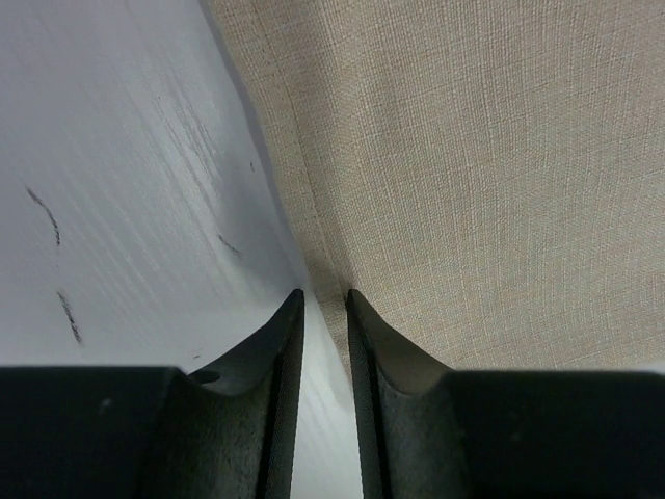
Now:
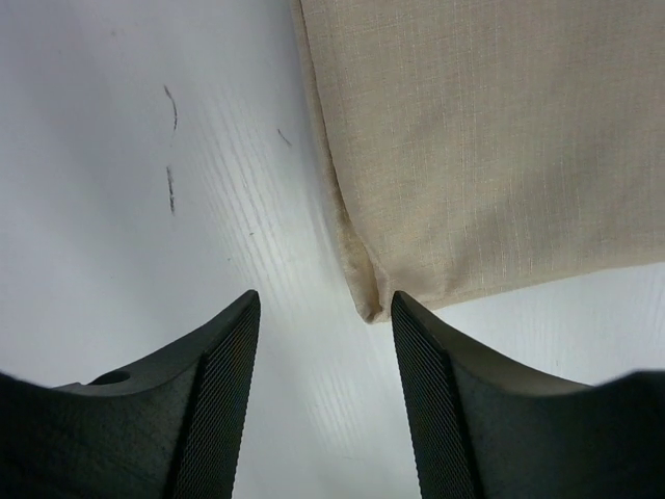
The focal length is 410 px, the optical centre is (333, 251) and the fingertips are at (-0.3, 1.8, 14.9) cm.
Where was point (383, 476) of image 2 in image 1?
out of view
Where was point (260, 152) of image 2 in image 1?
[197, 265]
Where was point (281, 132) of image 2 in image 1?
[223, 239]
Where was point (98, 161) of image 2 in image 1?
out of view
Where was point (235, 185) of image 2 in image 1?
[165, 308]
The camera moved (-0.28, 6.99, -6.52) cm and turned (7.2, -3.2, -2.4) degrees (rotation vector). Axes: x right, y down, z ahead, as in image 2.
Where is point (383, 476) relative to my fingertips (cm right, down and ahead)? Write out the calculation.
Same point in image 1: out of view, so can't triangulate
Estimated depth: about 32.7 cm
Right of the camera: about 4.1 cm
Down from the camera: about 18.1 cm
From the fingertips = (right, down, depth) - fingertips = (4.1, 18.1, 32.7) - (-0.3, 1.8, 14.9) = (4.4, 16.3, 17.8) cm
Between the fingers? no
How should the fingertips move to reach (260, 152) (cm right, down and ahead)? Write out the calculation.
Same point in image 1: (197, 265)
Lens distortion: small
With the camera's turn undone = (197, 265) rotated by (-7.2, 3.2, 2.4) degrees = (219, 311)
Shift in y = 311 - 152 = 159 px
Pixels from centre = 311 - 251 = 60 px
Depth = (focal length * move down - pixels from centre * move ahead) / shift = (410 * 6.99 - 60 * (-6.52)) / 159 = (2865.9 - (-391.2)) / 159 = 3257.1 / 159 = 20.5 cm
Right of the camera = (x - centre x) * depth / focal length = (260 - 333) * 20.5 / 410 = -3.6 cm
Down from the camera = (y - centre y) * depth / focal length = (152 - 251) * 20.5 / 410 = -5.0 cm
From the fingertips = (right, down, depth) - fingertips = (-3.6, -5.0, 20.5) - (-0.3, 1.8, 14.9) = (-3.3, -6.8, 5.6) cm
Between the fingers? no
